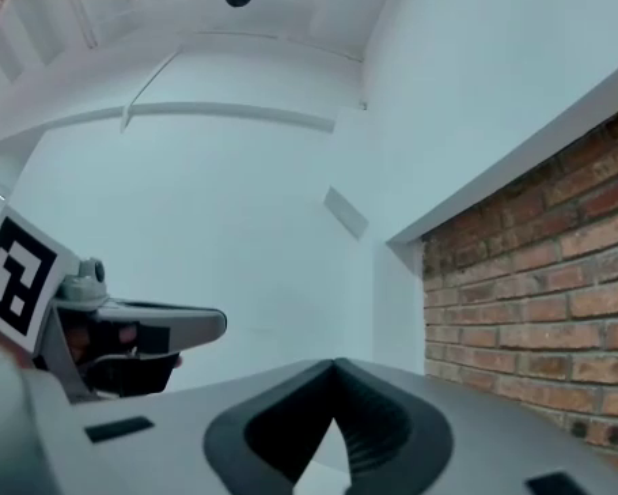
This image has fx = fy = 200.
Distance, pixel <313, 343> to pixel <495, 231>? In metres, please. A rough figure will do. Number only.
0.70

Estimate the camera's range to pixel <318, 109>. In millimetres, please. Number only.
1036

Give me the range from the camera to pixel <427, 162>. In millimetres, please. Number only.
512

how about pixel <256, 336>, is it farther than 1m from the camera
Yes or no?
No.

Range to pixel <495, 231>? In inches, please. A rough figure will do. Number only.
16

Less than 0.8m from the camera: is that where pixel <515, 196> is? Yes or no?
Yes.

